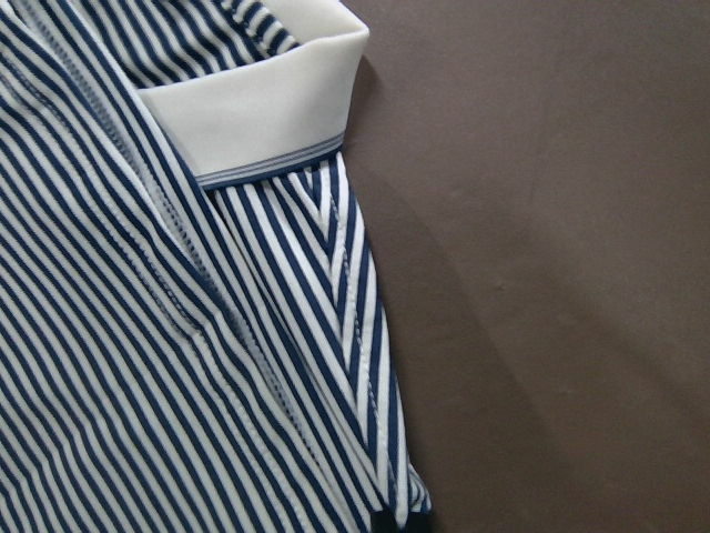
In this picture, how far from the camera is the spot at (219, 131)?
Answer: 0.181 meters
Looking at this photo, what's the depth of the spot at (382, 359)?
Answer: 0.173 meters
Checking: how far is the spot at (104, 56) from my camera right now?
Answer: 0.187 meters
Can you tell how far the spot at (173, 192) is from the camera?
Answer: 0.183 meters
